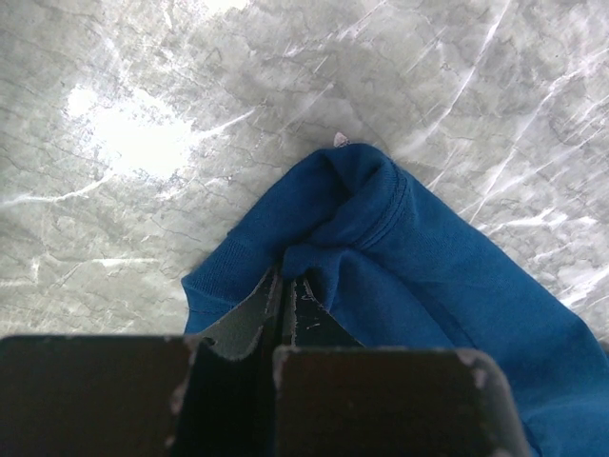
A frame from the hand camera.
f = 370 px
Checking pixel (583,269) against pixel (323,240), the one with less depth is pixel (323,240).
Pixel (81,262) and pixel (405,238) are 13.1 centimeters apart.
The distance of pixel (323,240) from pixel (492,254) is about 7.6 centimeters.
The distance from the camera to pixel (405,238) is 15.1 centimeters.
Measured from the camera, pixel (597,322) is 19.4 centimeters away.
